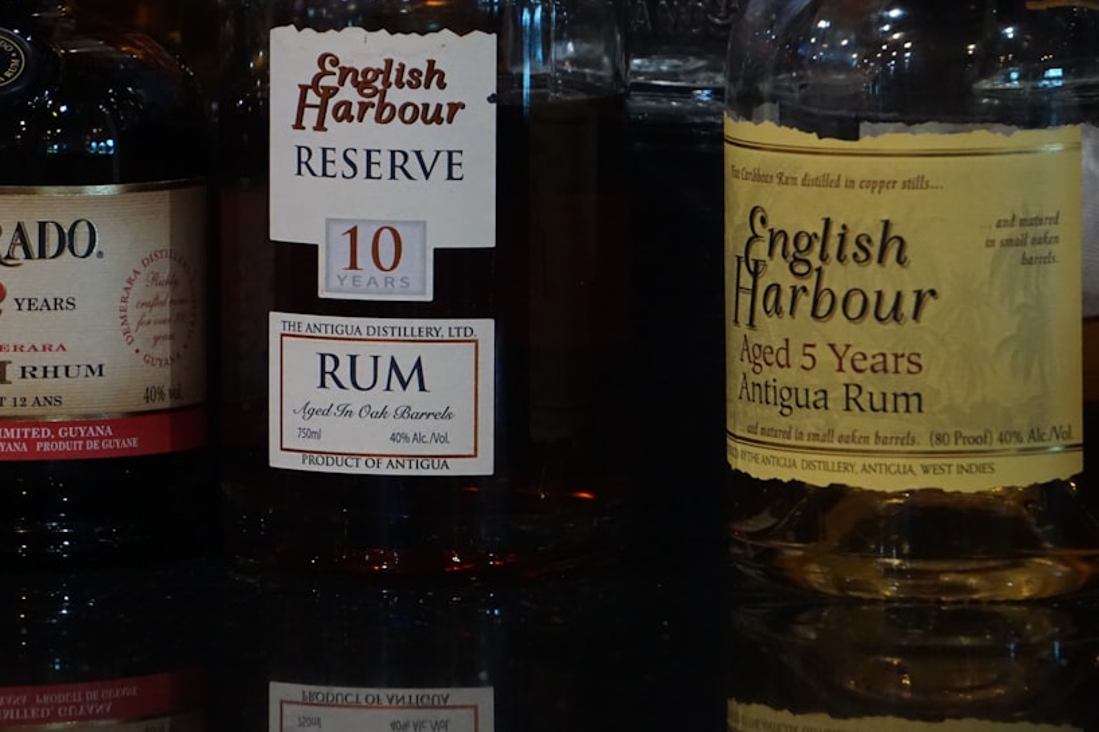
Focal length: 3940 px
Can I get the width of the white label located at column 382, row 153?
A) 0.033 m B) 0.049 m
B
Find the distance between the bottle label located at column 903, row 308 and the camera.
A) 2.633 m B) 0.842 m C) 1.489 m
B
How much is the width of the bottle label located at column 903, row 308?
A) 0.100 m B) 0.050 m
A
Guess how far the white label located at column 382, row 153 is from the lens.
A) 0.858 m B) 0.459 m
A
